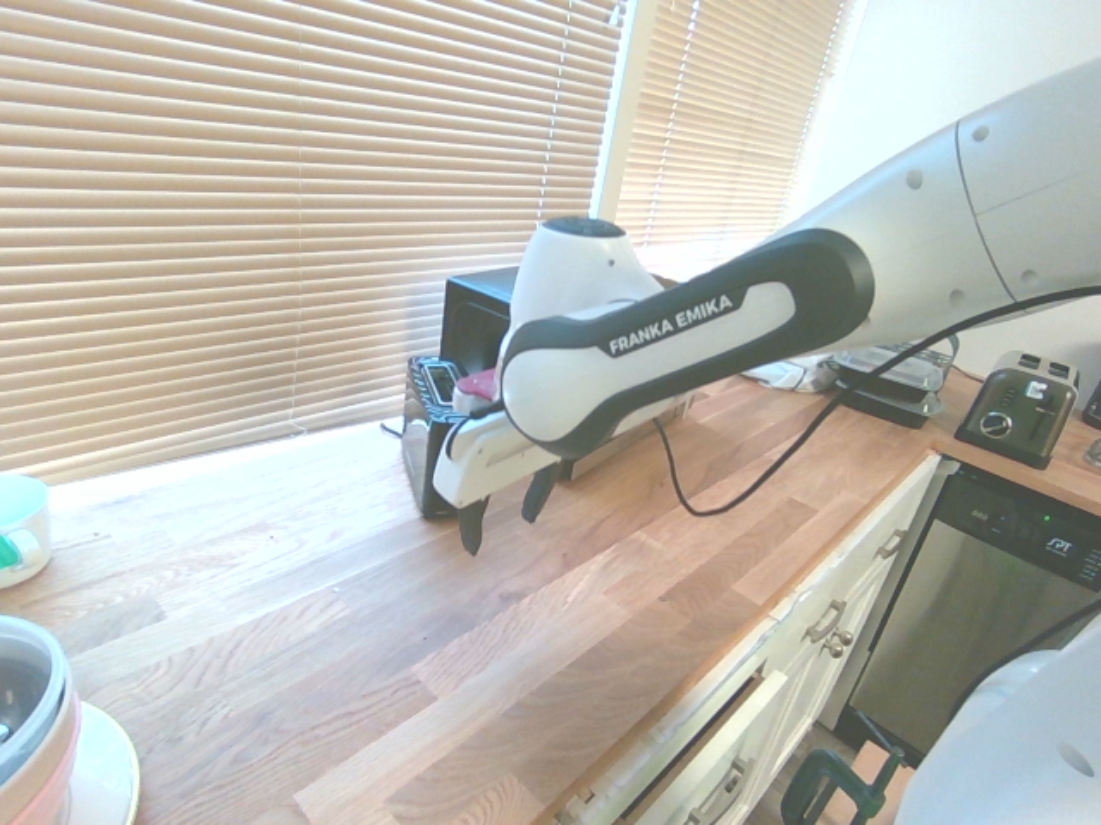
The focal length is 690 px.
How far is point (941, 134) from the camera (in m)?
0.35
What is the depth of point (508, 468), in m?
0.64
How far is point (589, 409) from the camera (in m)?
0.44
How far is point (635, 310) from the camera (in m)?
0.41
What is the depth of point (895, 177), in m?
0.35
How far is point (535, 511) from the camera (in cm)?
74.8
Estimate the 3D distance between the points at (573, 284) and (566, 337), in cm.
10.4
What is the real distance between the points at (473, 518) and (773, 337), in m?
0.38
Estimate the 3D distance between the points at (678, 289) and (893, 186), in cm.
12.0
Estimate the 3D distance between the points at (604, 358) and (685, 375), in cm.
5.4
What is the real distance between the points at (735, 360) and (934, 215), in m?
0.12
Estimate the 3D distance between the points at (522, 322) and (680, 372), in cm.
19.6
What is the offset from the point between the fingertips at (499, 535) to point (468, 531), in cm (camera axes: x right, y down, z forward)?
-2.7, -1.3, -5.6
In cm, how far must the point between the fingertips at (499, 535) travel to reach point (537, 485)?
6.8
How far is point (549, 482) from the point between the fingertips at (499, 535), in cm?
7.9
